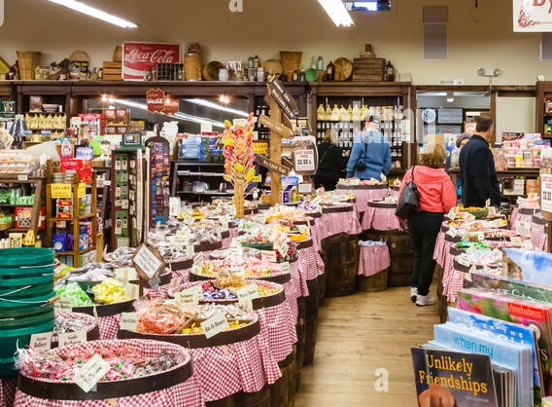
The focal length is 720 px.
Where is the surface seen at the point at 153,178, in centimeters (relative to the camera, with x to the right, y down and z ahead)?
(-169, -36, 1053)

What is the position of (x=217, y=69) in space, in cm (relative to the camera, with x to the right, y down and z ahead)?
(-99, -235, 1278)

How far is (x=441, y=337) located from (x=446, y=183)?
5340mm

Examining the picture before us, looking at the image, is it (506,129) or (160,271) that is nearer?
(160,271)

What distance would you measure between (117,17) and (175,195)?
2.93 m

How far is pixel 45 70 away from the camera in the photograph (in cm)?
1328

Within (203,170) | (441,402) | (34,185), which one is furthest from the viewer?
(203,170)

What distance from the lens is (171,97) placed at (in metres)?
13.1

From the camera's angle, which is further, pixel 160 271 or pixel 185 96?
pixel 185 96

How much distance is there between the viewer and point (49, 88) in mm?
13076

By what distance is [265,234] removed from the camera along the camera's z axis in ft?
19.9

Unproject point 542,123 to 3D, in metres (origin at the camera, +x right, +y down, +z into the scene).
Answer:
(4.60, -1.38, 11.81)

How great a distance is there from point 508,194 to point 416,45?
390cm

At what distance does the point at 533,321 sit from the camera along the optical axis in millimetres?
2081

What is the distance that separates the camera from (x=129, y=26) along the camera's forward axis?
12.6 m

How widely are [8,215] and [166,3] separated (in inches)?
239

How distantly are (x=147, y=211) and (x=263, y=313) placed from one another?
6.64m

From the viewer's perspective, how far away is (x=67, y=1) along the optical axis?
1011cm

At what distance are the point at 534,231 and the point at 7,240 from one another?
5.64m

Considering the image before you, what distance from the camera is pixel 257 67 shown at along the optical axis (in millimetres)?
12725

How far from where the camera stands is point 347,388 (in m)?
5.42

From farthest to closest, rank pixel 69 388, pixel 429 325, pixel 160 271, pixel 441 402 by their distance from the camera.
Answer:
1. pixel 429 325
2. pixel 160 271
3. pixel 69 388
4. pixel 441 402

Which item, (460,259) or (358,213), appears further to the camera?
(358,213)
